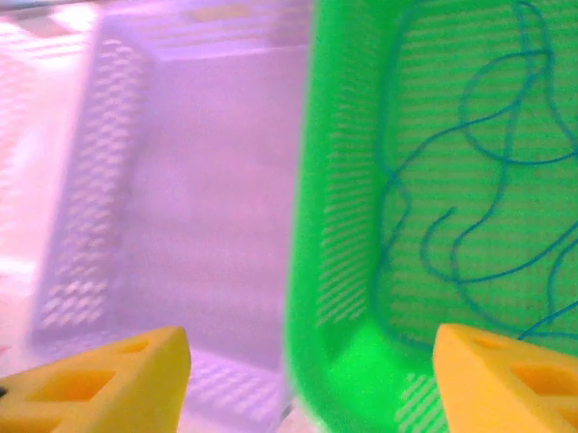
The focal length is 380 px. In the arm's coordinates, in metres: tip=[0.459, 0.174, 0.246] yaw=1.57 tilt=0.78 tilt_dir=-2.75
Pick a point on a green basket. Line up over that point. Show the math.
Green basket: pixel (333, 211)
Spot straight below the gripper: (412, 311)
Gap right in the picture ≈ -0.038 m
Gap up in the picture ≈ 0.067 m
Picture right, in the arm's axes = (cos(yaw), sin(yaw)) = (cos(1.57), sin(1.57)) = (0.001, 1.000)
Picture up, in the arm's axes = (-sin(yaw), cos(yaw)) = (-1.000, 0.001)
Move = gap right · picture right + gap up · picture up = -0.038 · (0.001, 1.000) + 0.067 · (-1.000, 0.001) = (-0.067, -0.038) m
Target = tip + move = (0.459, 0.174) + (-0.067, -0.038) = (0.392, 0.136) m
Length of the move = √((-0.067)² + (-0.038)²) = 0.077 m
Lined up already (within 0.02 m)? 0.077 ≥ 0.02, so no
